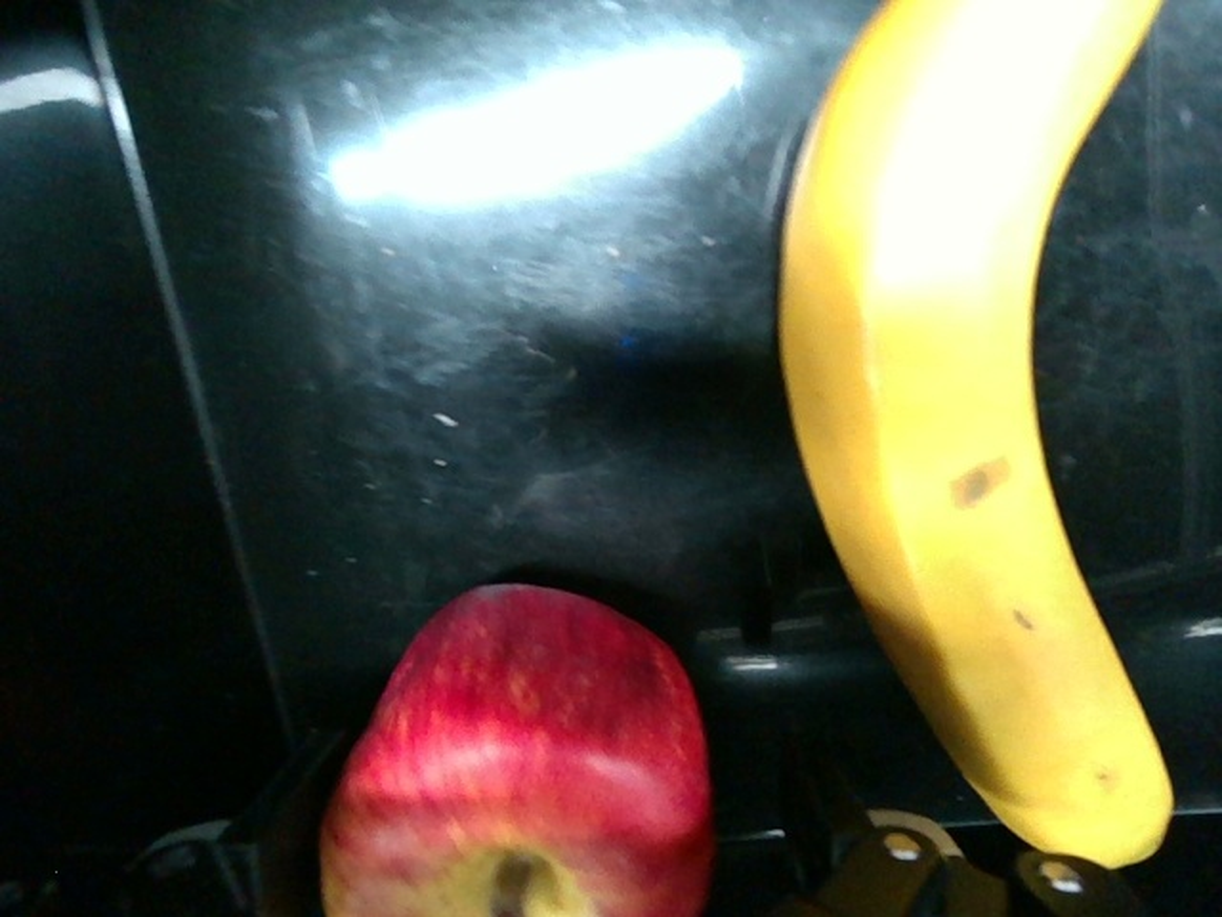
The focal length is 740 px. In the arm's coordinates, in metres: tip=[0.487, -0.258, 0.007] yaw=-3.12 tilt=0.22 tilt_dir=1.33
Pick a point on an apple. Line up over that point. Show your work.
Apple: pixel (520, 759)
Where the gripper would land: (570, 746)
Error right in the image ≈ -0.003 m
Error up in the image ≈ 0.026 m
Image right, in the arm's axes = (cos(yaw), sin(yaw)) = (cos(-3.12), sin(-3.12)) = (-1.000, -0.022)
Image up, in the arm's axes = (-sin(yaw), cos(yaw)) = (0.022, -1.000)
Move = error right * image right + error up * image up = -0.003 * (-1.000, -0.022) + 0.026 * (0.022, -1.000) = (0.004, -0.026) m
New position = tip + move = (0.487, -0.258) + (0.004, -0.026) = (0.491, -0.284) m
Distance to move = sqrt(0.004^2 + (-0.026)^2) = 0.026 m
Lined up already (within 0.02 m)? 0.026 >= 0.02, so no
